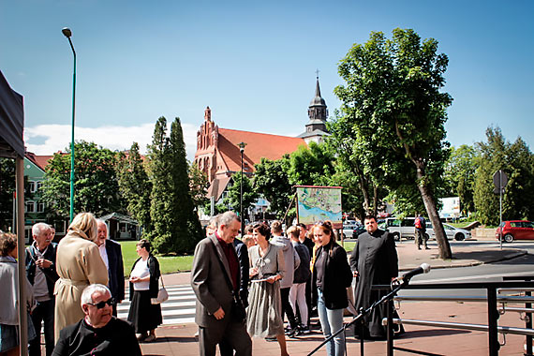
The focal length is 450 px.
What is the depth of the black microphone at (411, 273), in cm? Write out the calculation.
Edges: (397, 280), (429, 264)
Actual span across the view ≈ 29.2 cm
Apparent span = sqrt((429 - 397)^2 + (280 - 264)^2) = 36 px
Depth = focal length * actual span / apparent span = 450 * 29.2 / 36 = 365.0 cm
